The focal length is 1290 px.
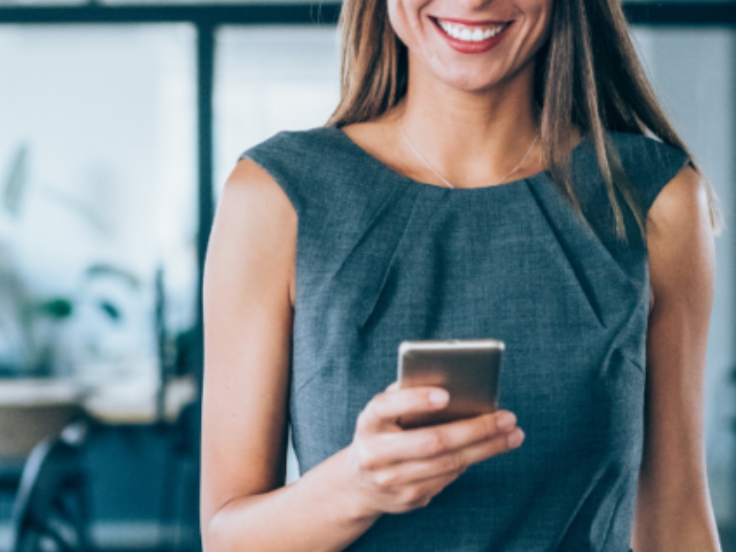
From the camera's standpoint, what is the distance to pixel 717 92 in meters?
4.62

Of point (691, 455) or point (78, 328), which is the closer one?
point (691, 455)

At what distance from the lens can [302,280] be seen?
1.05 m

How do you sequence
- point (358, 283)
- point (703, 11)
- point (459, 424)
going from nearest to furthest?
1. point (459, 424)
2. point (358, 283)
3. point (703, 11)

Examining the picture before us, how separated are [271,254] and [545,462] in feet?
0.90

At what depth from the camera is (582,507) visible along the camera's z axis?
102cm

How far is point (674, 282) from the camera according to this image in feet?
3.62

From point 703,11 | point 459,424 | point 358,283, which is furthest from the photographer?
point 703,11

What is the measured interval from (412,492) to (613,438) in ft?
0.68

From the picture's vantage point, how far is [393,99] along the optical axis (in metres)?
1.18

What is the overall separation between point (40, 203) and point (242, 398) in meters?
4.48

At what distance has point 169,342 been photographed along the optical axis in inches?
202

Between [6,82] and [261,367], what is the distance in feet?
14.6

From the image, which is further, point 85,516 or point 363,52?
point 85,516

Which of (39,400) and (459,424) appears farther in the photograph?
(39,400)

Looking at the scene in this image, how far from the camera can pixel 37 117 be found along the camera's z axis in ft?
17.1

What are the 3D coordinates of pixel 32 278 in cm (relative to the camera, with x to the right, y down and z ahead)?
(-137, 1, 537)

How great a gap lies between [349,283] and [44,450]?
198 cm

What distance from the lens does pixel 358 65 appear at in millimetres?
1188

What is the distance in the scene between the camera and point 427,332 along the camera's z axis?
3.40 ft

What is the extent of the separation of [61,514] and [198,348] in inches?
74.0

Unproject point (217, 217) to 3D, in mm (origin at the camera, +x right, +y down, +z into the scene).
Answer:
(-126, -49, 1092)

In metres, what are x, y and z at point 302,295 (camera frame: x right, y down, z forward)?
(-0.05, 0.02, 1.05)
